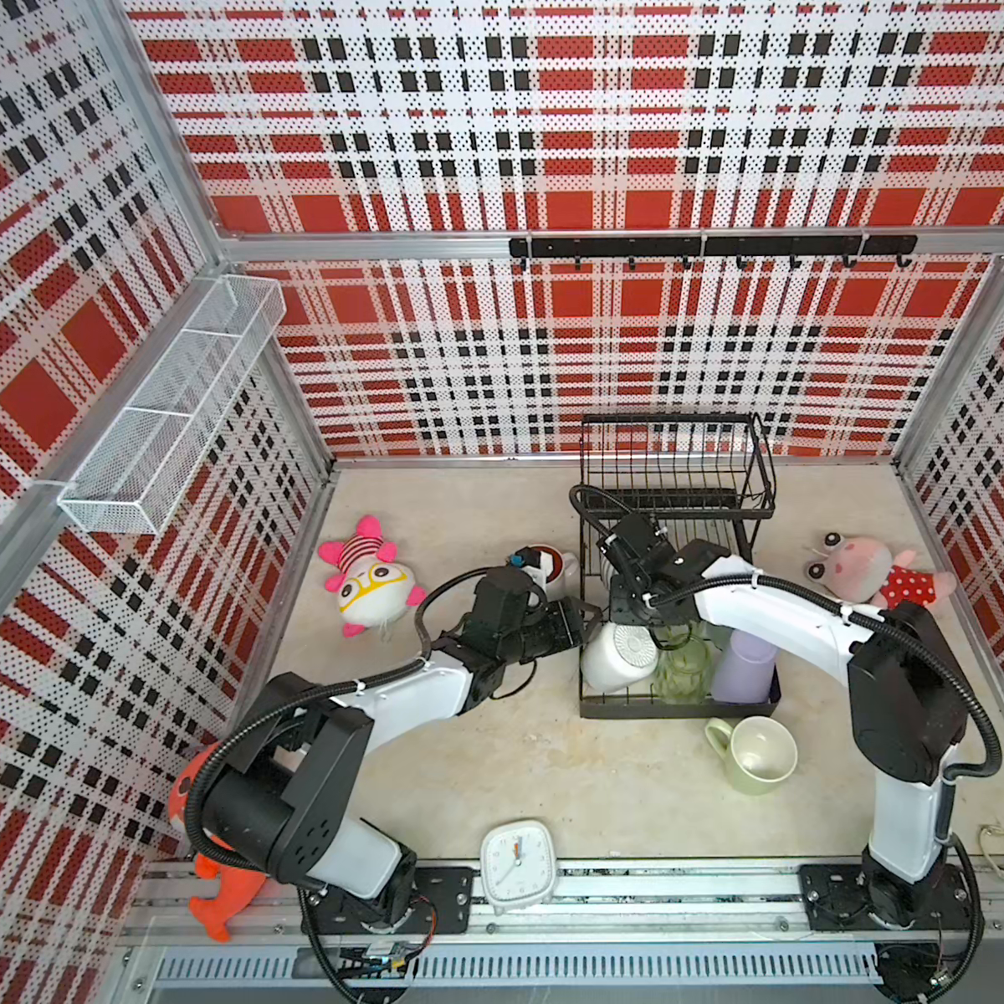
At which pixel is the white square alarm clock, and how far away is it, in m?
(519, 865), 0.753 m
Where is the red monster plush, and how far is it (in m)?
(237, 888), 0.740 m
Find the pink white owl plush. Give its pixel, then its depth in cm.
(375, 591), 95.5 cm
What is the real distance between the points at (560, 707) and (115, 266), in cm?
80.7
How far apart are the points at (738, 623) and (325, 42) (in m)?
0.83
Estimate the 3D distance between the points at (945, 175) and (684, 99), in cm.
38.7
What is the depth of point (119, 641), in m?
0.74
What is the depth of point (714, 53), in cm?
74.4
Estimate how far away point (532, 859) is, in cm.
76.0
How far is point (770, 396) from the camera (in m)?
1.18
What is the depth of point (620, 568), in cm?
72.4
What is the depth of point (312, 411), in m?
1.18
